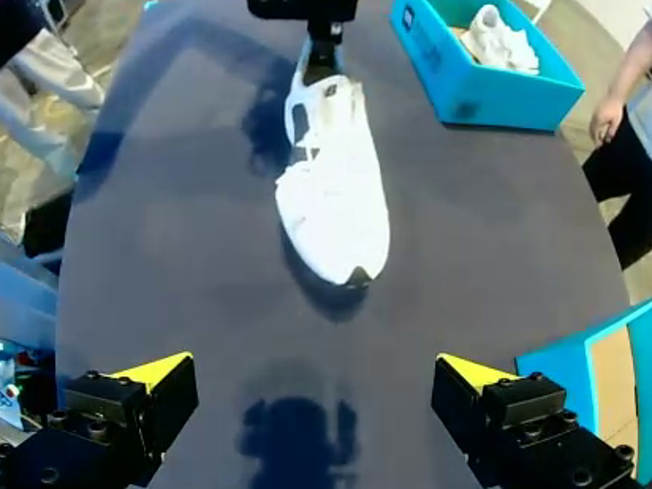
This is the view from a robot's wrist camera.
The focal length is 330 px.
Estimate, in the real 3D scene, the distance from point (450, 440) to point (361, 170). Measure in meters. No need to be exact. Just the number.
0.35
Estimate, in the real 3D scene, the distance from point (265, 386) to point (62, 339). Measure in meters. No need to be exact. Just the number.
0.30
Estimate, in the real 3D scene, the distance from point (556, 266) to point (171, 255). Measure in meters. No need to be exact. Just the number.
0.59
